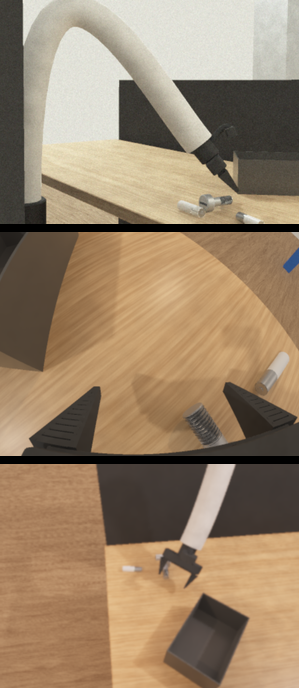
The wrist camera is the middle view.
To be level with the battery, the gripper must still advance 0.028 m.
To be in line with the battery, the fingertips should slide 0.130 m to the right.
